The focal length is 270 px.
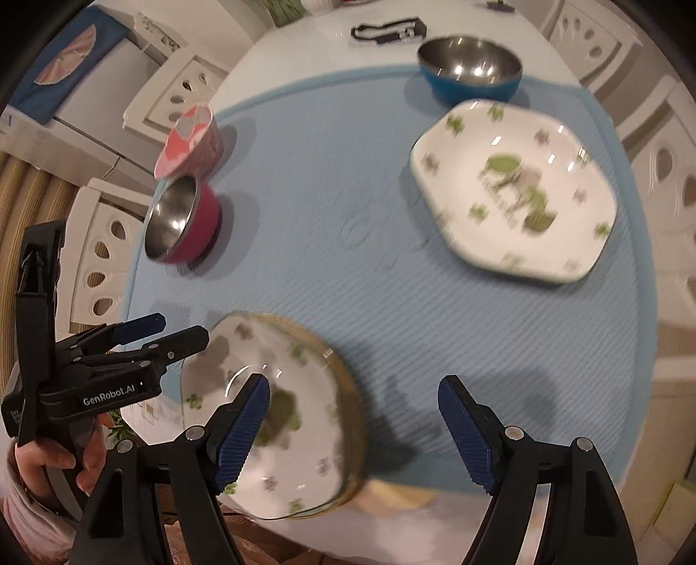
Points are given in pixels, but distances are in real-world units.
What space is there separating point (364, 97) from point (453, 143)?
0.157m

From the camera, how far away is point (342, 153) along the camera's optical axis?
0.263 metres

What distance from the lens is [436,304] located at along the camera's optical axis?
0.209m

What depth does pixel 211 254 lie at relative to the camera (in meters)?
0.299

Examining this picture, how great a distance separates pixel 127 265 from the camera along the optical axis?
43.8 centimetres

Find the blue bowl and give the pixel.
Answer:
(470, 70)

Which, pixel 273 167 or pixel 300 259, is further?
pixel 273 167

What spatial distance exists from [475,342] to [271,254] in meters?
0.211

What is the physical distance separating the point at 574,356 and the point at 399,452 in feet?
0.555

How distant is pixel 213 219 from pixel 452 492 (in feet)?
1.216

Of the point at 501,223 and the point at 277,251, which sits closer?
the point at 501,223

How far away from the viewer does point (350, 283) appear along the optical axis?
235 mm

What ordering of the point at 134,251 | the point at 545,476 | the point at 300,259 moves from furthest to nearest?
the point at 134,251
the point at 300,259
the point at 545,476

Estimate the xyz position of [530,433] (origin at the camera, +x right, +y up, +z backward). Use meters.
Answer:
(0.147, -0.103, -0.165)

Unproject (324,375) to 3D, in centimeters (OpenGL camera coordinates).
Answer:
(-1.8, -4.7, -17.9)

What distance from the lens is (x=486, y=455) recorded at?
0.212 ft

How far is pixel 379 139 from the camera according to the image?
252 millimetres

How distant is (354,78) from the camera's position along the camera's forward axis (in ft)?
0.926
